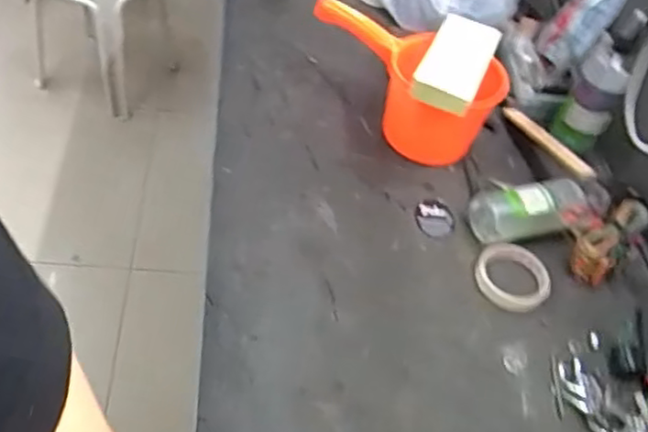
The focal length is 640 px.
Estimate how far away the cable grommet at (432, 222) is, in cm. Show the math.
Edges: (414, 219), (454, 219)
Actual size ≈ 5.4 cm
Size in pixels = 454 − 414 = 40 px
Depth = focal length × actual size / size in pixels = 640 × 5.4 / 40 = 86.4 cm
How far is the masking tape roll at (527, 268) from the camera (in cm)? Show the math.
Edges: (473, 279), (551, 279)
Actual size ≈ 9.7 cm
Size in pixels = 551 − 473 = 78 px
Depth = focal length × actual size / size in pixels = 640 × 9.7 / 78 = 79.6 cm
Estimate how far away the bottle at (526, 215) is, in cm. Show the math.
Edges: (465, 219), (587, 204)
Actual size ≈ 16.0 cm
Size in pixels = √((587 − 465)² + (219 − 204)²) = 123 px
Depth = focal length × actual size / size in pixels = 640 × 16.0 / 123 = 83.3 cm
